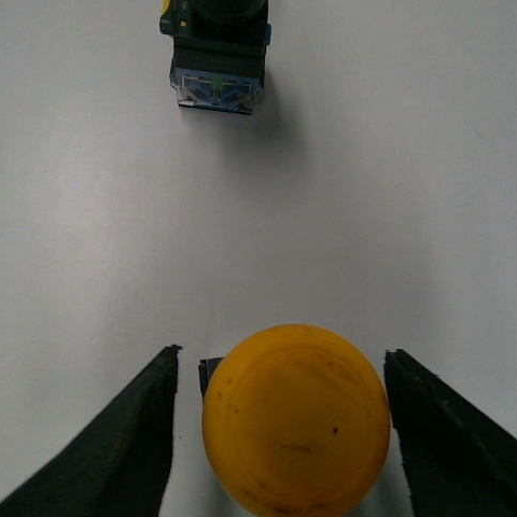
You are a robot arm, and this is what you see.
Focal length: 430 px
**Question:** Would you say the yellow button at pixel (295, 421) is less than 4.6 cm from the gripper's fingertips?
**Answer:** yes

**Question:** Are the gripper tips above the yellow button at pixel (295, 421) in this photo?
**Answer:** yes

